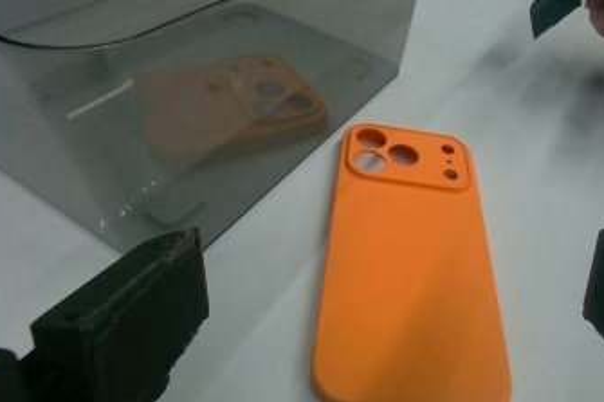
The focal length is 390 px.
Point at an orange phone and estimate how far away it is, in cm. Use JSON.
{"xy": [410, 348], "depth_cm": 14.7}
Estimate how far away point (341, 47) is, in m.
0.19
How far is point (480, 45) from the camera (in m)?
0.33
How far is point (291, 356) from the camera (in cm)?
15.1
